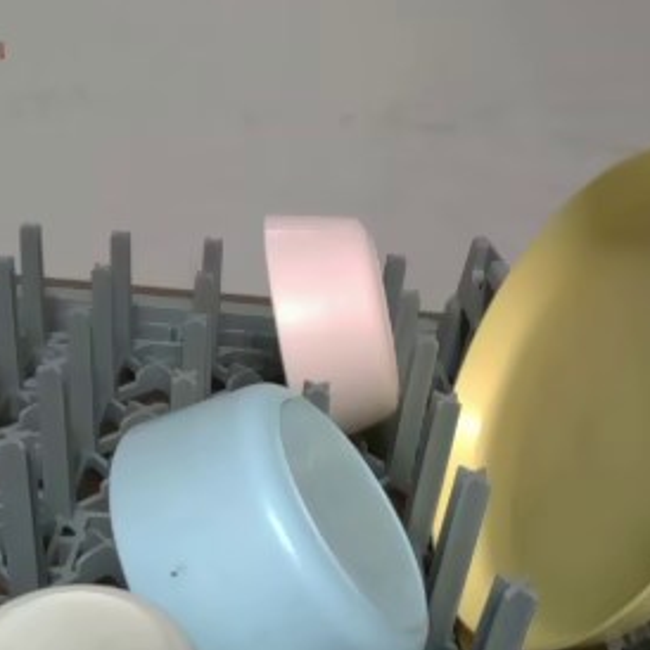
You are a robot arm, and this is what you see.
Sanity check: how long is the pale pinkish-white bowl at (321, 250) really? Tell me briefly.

Somewhere around 0.102 meters.

